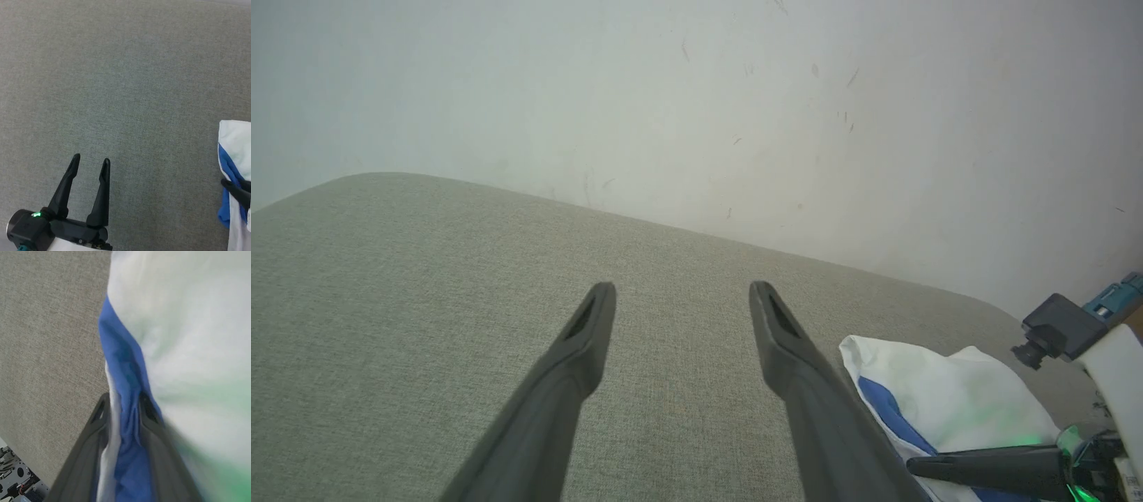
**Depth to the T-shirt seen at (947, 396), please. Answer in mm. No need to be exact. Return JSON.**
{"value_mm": 267}

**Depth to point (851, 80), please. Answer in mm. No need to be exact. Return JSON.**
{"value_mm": 519}

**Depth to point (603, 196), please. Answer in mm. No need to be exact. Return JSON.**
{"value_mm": 595}

